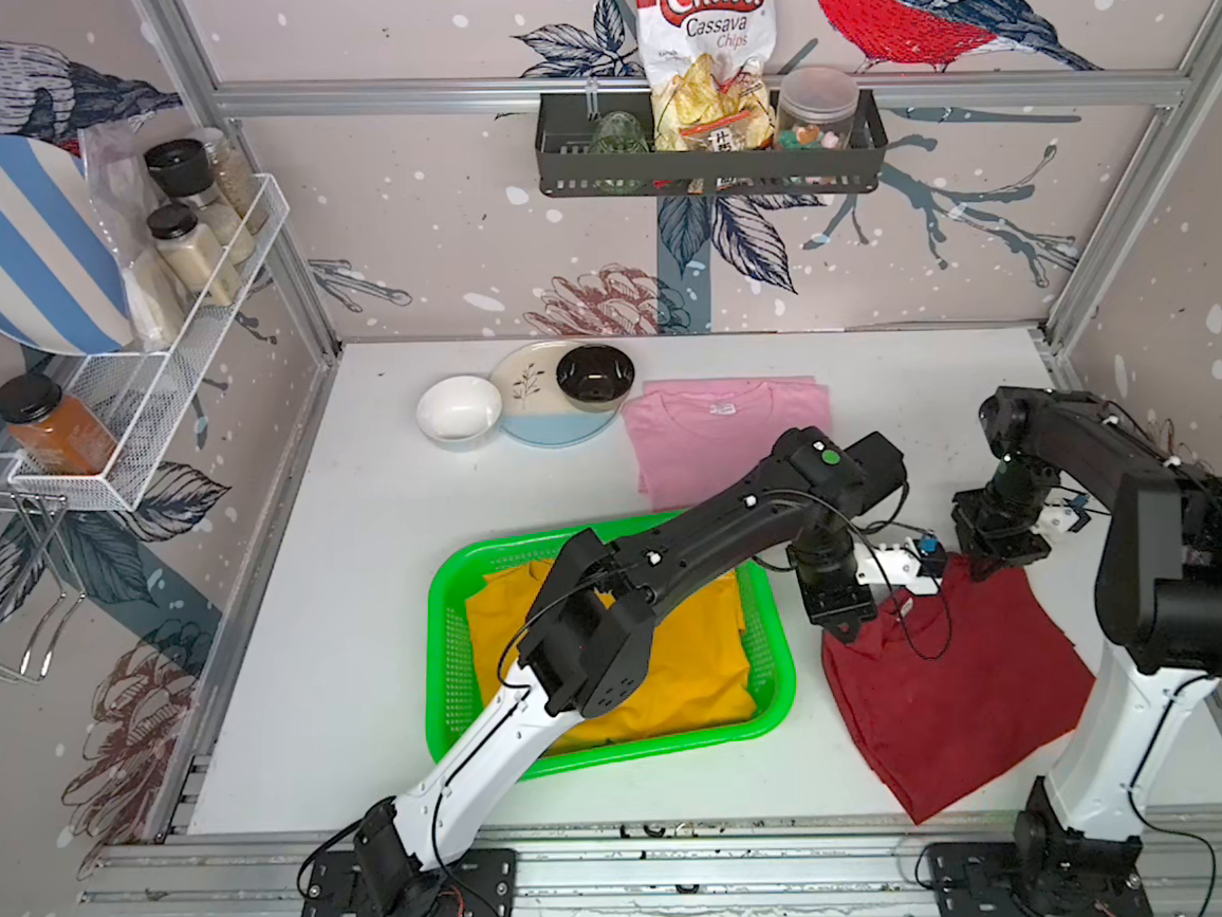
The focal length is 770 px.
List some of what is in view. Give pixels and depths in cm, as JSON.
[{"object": "black bowl", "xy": [595, 376], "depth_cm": 114.6}, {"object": "green jar on shelf", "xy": [619, 129], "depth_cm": 92.0}, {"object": "red cassava chips bag", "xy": [705, 16], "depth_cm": 80.8}, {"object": "clear candy container", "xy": [819, 104], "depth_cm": 83.2}]
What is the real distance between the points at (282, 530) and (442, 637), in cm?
33.6
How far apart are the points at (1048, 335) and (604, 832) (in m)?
1.006
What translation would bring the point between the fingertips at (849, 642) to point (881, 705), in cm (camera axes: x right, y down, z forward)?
3.7, 7.3, 1.0
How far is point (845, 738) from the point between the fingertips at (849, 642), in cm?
10.8
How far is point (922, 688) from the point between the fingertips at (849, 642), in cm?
11.5
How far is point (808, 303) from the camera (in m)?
1.259
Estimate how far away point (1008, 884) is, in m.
0.741
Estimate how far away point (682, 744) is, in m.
0.744
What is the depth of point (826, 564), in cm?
74.2
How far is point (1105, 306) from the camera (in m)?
1.176
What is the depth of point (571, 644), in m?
0.591
